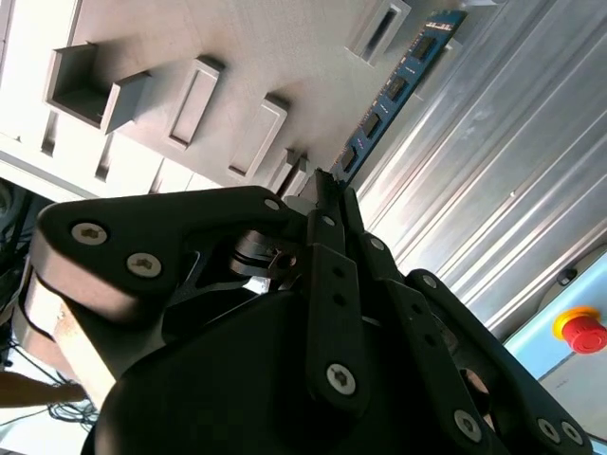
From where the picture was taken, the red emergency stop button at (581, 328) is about 28.3 cm away.
